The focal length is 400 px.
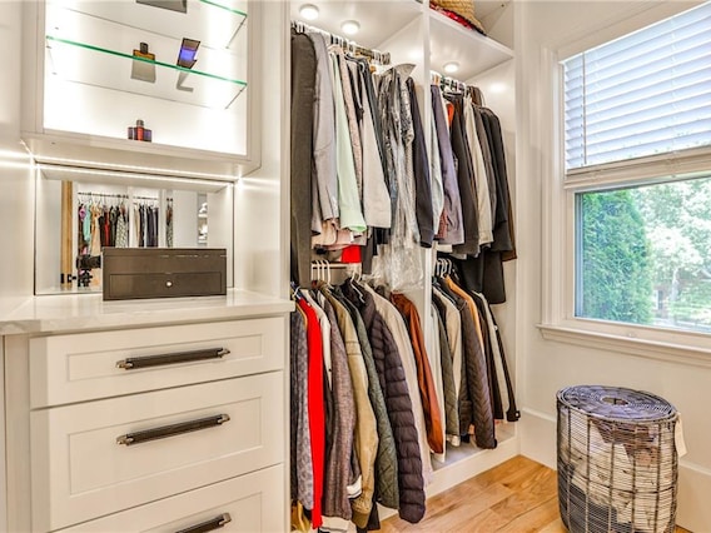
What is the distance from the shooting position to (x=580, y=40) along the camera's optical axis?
181cm

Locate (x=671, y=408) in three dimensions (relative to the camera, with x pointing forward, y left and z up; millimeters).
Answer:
(1336, -1085, -488)

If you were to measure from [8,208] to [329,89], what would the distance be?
3.00ft

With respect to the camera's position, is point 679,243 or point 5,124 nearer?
point 5,124

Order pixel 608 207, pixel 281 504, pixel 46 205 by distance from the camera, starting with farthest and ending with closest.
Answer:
pixel 608 207
pixel 46 205
pixel 281 504

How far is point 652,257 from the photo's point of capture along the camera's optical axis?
162 centimetres

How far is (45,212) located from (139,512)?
40.4 inches

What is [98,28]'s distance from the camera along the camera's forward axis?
4.27 feet

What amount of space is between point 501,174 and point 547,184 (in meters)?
0.23

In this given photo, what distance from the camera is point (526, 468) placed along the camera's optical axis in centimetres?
188

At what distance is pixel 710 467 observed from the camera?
1395 mm

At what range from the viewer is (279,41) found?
4.03 ft

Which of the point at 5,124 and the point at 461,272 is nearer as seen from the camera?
the point at 5,124

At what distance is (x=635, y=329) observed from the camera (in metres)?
1.65

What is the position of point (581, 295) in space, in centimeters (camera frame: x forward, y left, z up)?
(189, -109, -14)

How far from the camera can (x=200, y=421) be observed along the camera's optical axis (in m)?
1.06

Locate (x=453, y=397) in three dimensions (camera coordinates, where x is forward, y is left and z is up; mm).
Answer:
(1663, -413, -547)

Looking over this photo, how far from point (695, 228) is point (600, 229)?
1.20 feet

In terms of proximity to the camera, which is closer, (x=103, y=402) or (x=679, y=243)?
(x=103, y=402)

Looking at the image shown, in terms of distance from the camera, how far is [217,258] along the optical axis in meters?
1.29

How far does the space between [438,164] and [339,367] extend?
913mm

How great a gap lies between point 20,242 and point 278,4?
1.01 meters

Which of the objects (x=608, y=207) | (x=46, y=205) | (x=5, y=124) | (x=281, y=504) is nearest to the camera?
(x=5, y=124)
